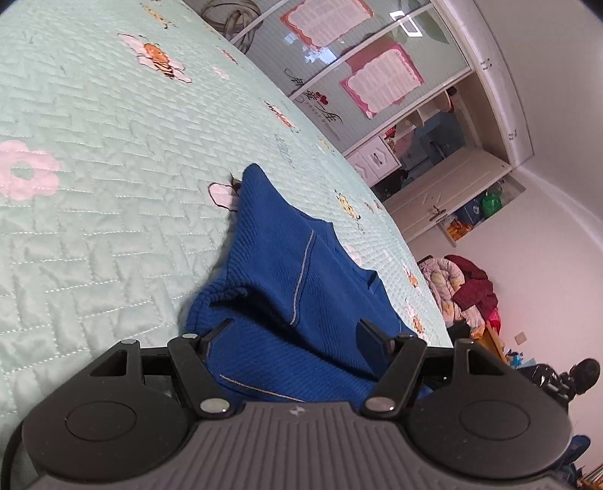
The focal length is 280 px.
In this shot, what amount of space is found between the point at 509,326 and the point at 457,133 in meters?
2.58

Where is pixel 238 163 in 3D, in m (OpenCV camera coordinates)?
(-0.072, -0.114, 0.329)

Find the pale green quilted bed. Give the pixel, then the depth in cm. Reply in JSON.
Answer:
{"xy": [94, 158], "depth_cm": 14.2}

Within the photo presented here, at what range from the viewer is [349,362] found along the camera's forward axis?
0.726ft

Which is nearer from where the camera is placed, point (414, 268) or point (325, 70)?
point (414, 268)

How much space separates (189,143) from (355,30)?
7.274ft

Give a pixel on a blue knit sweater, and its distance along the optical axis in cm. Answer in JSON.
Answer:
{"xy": [286, 256], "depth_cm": 23.8}

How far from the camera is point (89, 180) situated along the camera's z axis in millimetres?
132

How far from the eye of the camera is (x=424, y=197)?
300.0 centimetres

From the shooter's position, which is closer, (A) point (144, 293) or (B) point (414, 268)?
(A) point (144, 293)

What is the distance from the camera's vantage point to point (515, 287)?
1.85 meters

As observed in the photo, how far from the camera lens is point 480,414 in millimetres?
49

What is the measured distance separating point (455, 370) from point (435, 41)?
2.66 meters

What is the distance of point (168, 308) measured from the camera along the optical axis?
14.1 cm

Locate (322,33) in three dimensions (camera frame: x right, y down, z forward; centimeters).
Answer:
(19.3, -171.1, 165.2)

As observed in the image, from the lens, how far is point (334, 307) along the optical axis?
0.826 ft

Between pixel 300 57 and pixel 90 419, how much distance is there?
235.3 centimetres

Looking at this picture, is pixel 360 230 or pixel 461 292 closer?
pixel 360 230

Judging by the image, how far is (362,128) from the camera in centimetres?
217.9
